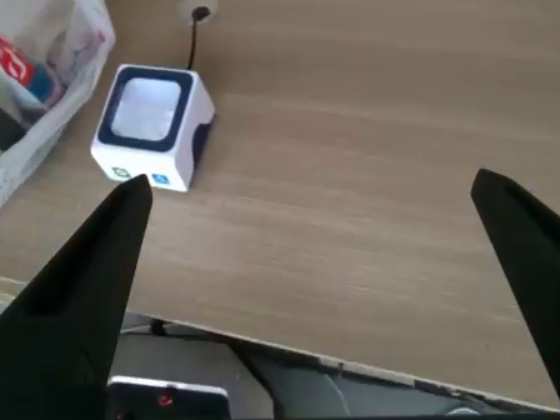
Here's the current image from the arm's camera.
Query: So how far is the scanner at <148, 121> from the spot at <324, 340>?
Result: 263mm.
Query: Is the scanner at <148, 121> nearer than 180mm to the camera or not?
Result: No.
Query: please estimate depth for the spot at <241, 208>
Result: 414mm.
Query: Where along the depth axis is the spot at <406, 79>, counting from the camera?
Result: 490mm.
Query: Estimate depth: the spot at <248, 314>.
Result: 369mm.
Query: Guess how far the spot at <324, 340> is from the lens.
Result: 361mm.
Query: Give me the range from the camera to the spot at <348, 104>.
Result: 474mm.
